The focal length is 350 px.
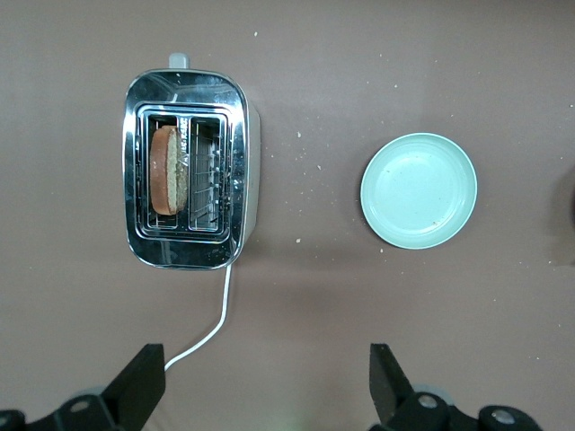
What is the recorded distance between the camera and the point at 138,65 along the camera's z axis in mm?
575

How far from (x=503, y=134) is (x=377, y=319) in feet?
1.30

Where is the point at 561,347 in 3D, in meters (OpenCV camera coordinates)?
(0.518, 0.246, 0.661)

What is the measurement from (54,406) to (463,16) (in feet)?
3.38

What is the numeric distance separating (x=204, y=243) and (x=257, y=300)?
9.46 inches

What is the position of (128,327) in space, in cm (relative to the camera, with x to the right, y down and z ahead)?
(-30.4, 20.3, 65.2)

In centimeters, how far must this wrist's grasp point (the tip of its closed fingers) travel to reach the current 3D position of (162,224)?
31.7

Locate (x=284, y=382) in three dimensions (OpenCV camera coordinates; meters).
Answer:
(-0.012, 0.317, 0.672)

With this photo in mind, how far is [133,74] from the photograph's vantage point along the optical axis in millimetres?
577

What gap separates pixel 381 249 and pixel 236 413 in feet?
1.41

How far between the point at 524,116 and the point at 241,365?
67.7cm

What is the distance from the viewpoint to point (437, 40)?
57.0 cm

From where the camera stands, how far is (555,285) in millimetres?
640

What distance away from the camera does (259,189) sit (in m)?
0.61

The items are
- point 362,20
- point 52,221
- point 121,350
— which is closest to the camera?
point 362,20

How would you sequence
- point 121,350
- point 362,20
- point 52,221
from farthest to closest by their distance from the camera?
point 121,350 → point 52,221 → point 362,20

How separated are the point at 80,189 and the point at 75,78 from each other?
18.7 centimetres

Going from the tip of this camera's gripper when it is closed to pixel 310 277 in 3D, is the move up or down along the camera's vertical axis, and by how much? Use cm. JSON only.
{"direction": "down", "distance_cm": 4.4}

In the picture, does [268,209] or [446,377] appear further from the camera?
[446,377]

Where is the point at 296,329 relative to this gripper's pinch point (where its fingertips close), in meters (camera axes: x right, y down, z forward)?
(0.021, 0.144, 0.489)

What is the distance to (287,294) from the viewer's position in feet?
2.10

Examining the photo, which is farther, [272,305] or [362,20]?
[272,305]

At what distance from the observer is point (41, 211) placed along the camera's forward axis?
615mm

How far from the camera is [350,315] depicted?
64.8cm

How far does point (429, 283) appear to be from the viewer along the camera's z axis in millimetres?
639

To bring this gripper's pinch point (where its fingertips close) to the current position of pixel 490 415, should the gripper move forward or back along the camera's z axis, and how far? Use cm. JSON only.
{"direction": "back", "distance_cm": 6.8}
